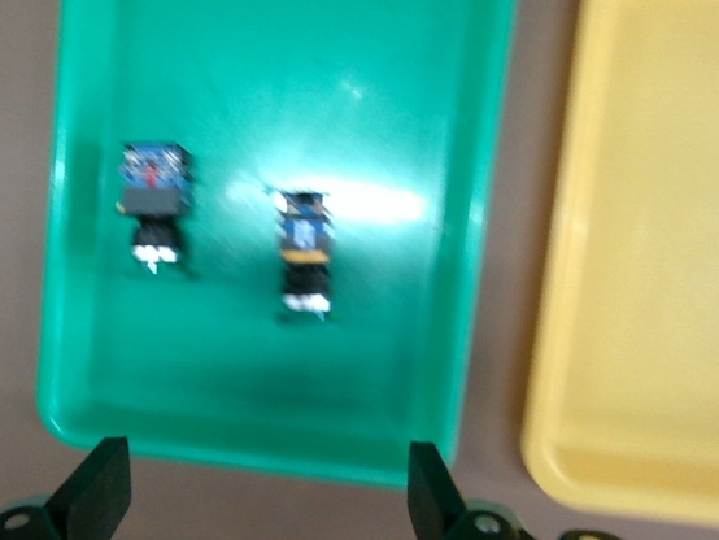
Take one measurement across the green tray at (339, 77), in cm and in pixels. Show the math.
True size ≈ 25.1 cm
Edge pixels: (50, 194), (485, 225)
Apparent size = √((485 − 50)² + (225 − 194)²) = 436 px
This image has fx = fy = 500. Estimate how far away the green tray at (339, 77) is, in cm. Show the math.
Depth = focal length × true size ÷ apparent size = 500 × 25.1 ÷ 436 = 28.8 cm
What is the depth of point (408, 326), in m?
0.310
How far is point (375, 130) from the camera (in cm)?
30.2
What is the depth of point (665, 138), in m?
0.295
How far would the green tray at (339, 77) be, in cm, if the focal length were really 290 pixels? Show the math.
Depth = focal length × true size ÷ apparent size = 290 × 25.1 ÷ 436 = 16.7 cm
